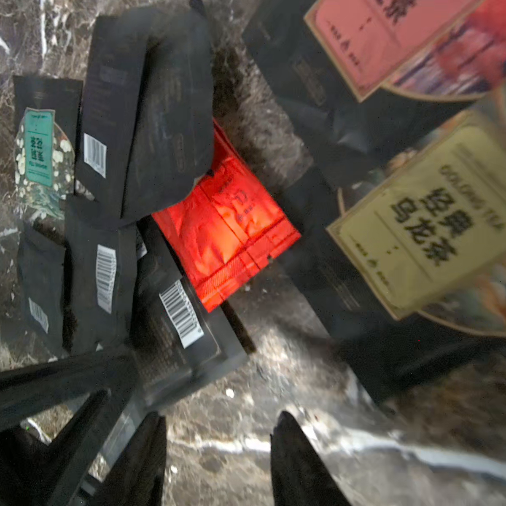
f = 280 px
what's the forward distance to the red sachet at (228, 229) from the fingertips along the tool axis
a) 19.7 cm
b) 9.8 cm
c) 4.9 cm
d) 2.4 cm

c

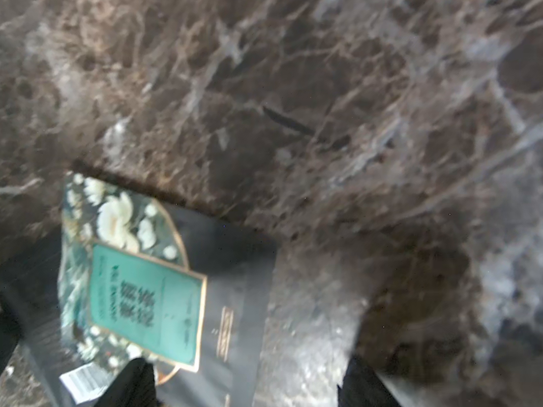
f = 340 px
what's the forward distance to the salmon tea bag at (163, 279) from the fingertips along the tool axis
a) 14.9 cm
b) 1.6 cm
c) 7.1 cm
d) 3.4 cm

d

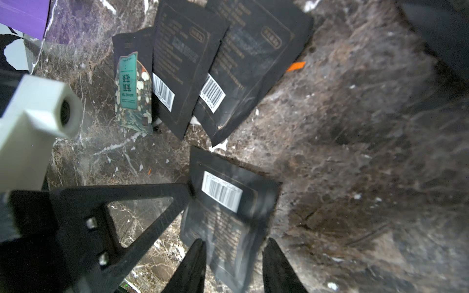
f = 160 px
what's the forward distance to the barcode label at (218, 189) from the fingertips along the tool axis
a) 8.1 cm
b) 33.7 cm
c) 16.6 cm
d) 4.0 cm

d

